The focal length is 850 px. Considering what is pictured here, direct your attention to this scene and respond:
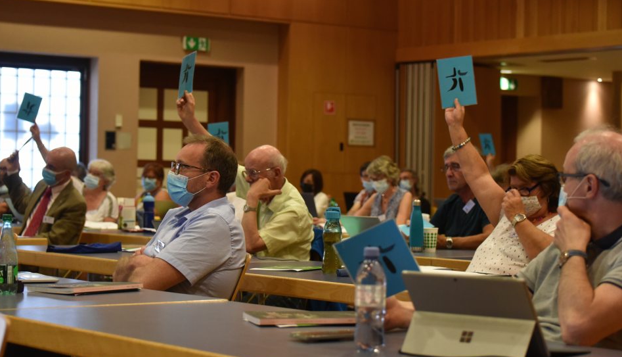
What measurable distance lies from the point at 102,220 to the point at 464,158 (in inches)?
190

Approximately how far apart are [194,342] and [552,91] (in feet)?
42.8

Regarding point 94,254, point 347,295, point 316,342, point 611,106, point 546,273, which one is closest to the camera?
point 316,342

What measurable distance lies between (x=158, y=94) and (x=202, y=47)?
84 centimetres

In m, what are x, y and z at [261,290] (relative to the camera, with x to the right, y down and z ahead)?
(-0.20, 0.46, 3.49)

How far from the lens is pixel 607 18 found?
9.58 meters

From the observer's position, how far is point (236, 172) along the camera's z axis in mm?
3509

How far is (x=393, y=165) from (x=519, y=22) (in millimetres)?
3689

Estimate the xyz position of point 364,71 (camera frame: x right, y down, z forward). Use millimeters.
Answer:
(721, -1443, 11533)

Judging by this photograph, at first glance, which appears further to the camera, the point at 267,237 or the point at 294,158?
the point at 294,158

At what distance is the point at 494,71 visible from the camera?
11.5 m

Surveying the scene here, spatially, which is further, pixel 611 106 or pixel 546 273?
pixel 611 106

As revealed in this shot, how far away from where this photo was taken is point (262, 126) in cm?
1107

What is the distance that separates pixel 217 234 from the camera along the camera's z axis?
3184 mm

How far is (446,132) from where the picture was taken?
11.4 m

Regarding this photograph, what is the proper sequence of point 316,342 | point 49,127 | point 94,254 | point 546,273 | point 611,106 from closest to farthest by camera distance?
point 316,342 < point 546,273 < point 94,254 < point 49,127 < point 611,106

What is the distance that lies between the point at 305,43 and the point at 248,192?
6735 millimetres

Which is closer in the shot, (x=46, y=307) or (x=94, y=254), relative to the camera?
(x=46, y=307)

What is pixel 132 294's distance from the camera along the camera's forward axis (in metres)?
2.77

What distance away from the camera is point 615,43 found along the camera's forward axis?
9421 mm

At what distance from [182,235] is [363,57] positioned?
340 inches

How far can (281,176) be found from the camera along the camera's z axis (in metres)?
4.81

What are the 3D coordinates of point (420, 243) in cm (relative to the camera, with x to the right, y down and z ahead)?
(60, 36, 466)
